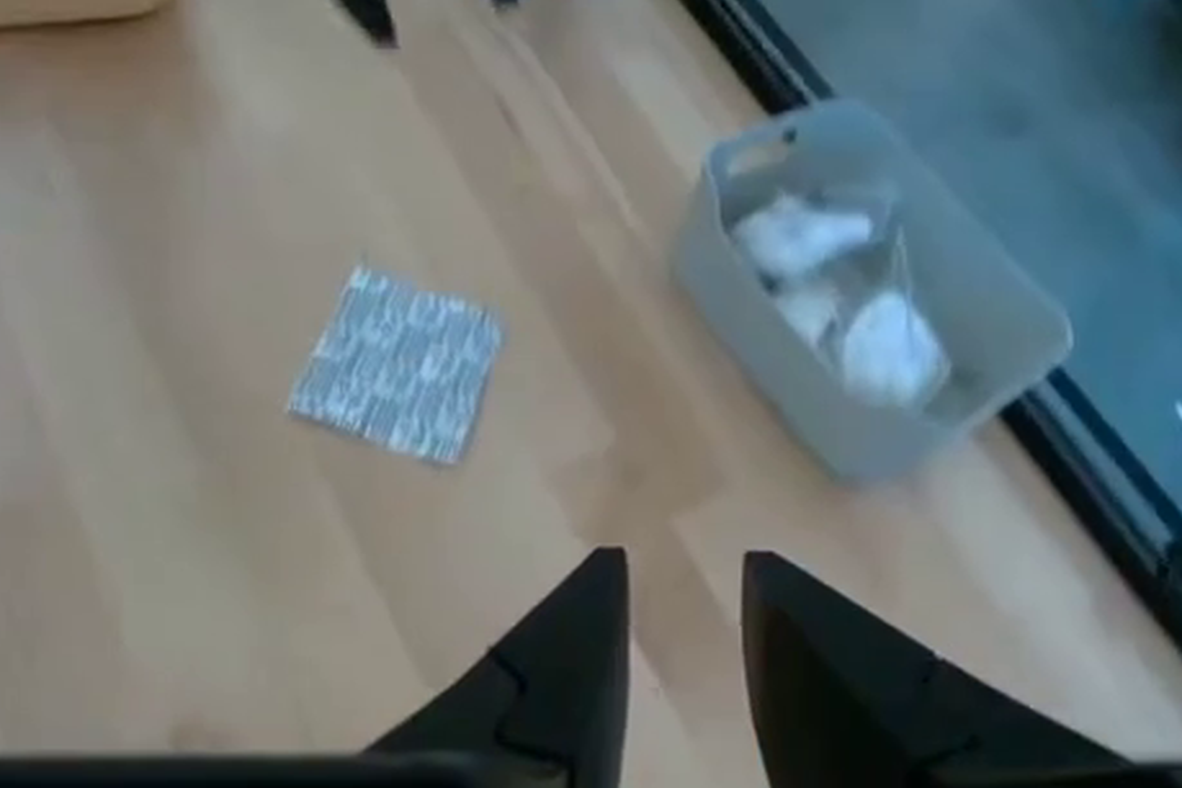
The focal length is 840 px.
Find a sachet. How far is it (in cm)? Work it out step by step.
Pixel: (395, 366)
Endpoints: (320, 338), (483, 393)
Span in the image = sqrt((483 - 320)^2 + (393 - 338)^2) = 172 px
Physical span ≈ 8.3 cm
Depth = focal length * physical span / span in the image = 840 * 8.3 / 172 = 40.5 cm
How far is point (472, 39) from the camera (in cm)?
53.9
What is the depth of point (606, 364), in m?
0.450
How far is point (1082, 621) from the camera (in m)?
0.464
